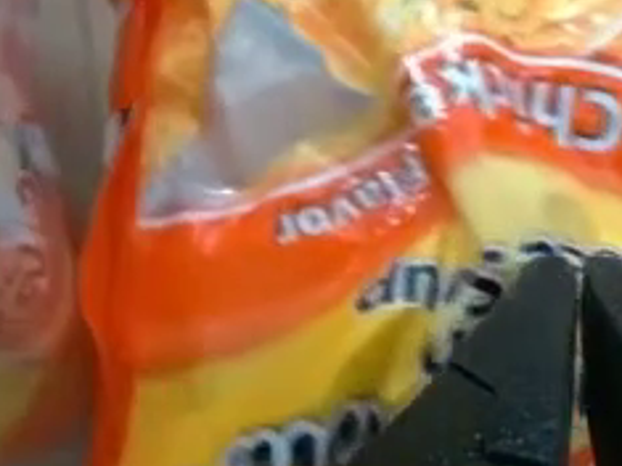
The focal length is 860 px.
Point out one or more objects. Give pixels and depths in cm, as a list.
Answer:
- orange-edged packet (464, 189): 12.0 cm

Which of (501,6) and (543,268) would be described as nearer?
(543,268)

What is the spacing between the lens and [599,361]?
8.8 cm

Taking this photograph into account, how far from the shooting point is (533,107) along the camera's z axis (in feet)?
0.414

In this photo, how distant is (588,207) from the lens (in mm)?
125

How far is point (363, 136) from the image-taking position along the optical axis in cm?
12.8

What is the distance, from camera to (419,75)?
0.408 ft

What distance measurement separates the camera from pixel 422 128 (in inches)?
4.85

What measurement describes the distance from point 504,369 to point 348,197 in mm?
54

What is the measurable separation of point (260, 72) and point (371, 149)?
0.067ft

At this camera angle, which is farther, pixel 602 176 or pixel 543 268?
pixel 602 176

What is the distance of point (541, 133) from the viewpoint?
0.125 meters

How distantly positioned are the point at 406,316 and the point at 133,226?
0.040 m

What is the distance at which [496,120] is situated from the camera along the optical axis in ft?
0.408

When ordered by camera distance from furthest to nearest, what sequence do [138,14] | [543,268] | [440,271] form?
[138,14], [440,271], [543,268]

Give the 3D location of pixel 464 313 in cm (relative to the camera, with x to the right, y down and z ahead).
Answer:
(2.1, 1.1, 11.8)

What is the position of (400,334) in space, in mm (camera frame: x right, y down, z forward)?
(12, 14, 118)
